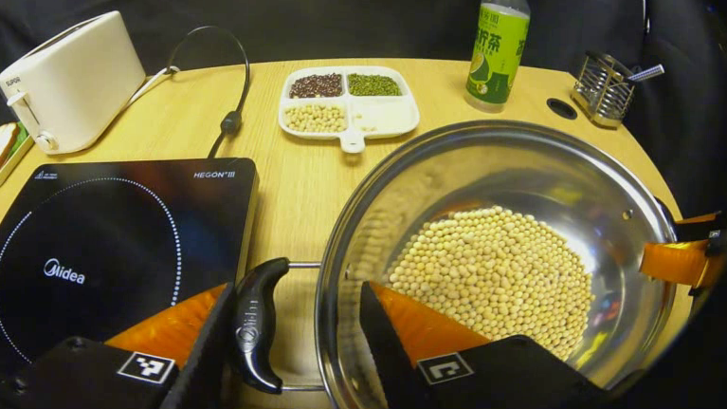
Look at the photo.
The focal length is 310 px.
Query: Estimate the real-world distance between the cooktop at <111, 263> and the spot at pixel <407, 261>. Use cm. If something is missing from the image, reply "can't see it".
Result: around 19.4 cm
